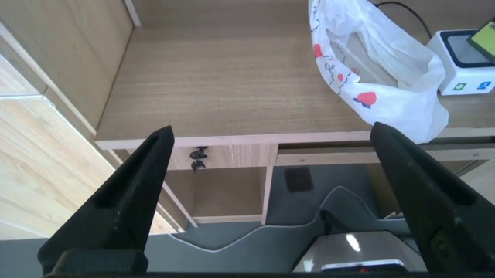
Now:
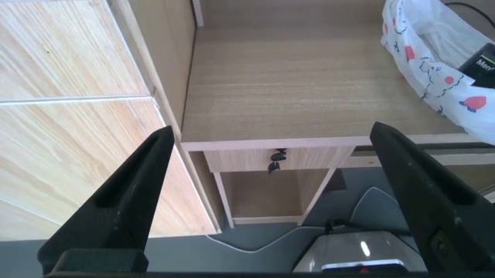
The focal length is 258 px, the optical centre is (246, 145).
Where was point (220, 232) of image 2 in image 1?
[182, 231]
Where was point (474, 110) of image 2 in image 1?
[369, 106]
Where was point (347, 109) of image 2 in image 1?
[265, 107]
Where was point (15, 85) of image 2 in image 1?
out of view
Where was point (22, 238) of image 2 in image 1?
out of view
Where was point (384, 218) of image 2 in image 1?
[348, 217]
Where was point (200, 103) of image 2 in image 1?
[121, 102]
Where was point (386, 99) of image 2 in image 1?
[306, 96]
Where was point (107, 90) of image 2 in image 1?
out of view
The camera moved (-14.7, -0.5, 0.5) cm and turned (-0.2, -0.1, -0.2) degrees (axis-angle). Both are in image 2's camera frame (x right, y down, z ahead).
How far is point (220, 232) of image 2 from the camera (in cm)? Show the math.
Same point in image 1: (182, 231)
Lens distortion: small
Corrected for the turn = (182, 231) rotated by (0.2, 0.1, 0.2) degrees = (182, 230)
Disparity in x = 182 - 220 = -38 px
Pixels from centre = 182 - 246 = -64 px
Depth = (focal length * move right - pixels from centre * move ahead) / disparity = (258 * (-14.7) - (-64) * 0.5) / (-38) = (-3792.6 - (-32)) / (-38) = -3760.6 / (-38) = 99.0 cm
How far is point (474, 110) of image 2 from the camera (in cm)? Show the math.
Same point in image 1: (369, 106)
Lens distortion: small
Corrected for the turn = (369, 106) rotated by (0.2, 0.1, 0.2) degrees = (370, 105)
Disparity in x = 370 - 474 = -104 px
Pixels from centre = 370 - 246 = 124 px
Depth = (focal length * move right - pixels from centre * move ahead) / disparity = (258 * (-14.7) - 124 * 0.5) / (-104) = (-3792.6 - 62) / (-104) = -3854.6 / (-104) = 37.1 cm
